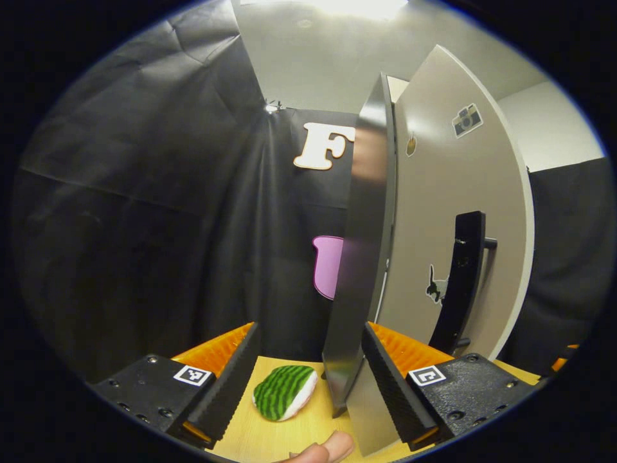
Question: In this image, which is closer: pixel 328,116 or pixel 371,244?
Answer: Pixel 371,244 sits closer.

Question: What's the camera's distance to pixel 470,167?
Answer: 5.9 in, roughly.

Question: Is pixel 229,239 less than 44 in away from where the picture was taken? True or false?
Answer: true

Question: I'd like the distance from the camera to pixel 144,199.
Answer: It's about 11.0 in away.

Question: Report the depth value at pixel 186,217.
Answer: I'd say 17.6 in.

